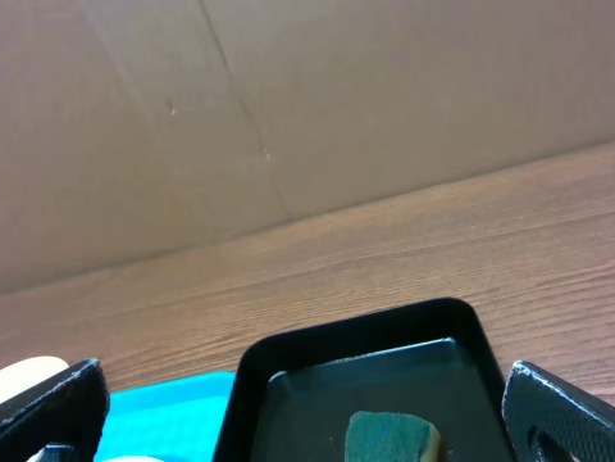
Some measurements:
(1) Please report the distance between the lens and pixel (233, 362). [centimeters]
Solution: 40.9 cm
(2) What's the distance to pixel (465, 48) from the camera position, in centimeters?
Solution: 50.7 cm
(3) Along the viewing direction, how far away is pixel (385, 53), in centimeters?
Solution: 52.1 cm
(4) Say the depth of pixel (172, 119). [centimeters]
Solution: 59.8 cm
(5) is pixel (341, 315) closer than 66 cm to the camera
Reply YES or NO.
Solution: YES
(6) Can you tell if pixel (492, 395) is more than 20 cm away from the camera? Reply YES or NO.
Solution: YES
